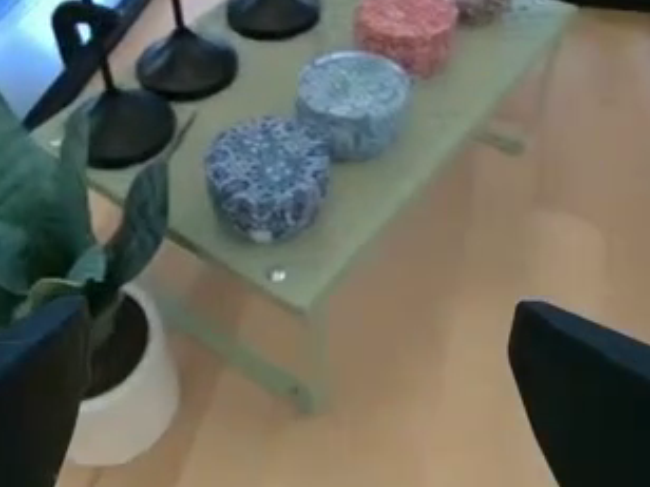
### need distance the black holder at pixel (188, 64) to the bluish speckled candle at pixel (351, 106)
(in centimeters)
approximately 12.8 centimeters

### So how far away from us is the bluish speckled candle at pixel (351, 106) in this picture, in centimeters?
approximately 36.1 centimeters

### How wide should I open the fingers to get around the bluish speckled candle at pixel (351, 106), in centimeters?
approximately 5.9 centimeters

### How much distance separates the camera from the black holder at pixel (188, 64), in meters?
approximately 0.442 meters

